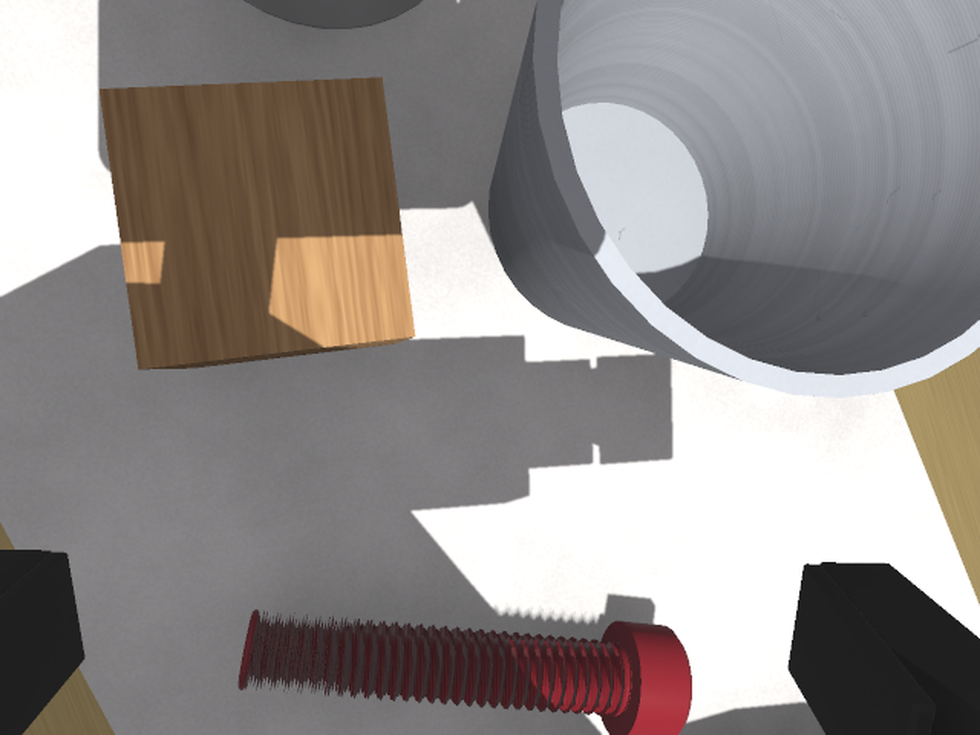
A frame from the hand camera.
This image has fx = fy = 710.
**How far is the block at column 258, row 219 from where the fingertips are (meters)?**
0.07 meters

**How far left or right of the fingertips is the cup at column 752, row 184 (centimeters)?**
7 centimeters to the right

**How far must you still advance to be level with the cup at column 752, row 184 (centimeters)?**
9 centimeters

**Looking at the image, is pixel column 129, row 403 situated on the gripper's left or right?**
left

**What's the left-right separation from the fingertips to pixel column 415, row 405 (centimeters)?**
1 centimeter to the left

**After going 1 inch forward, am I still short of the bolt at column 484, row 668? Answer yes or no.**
yes

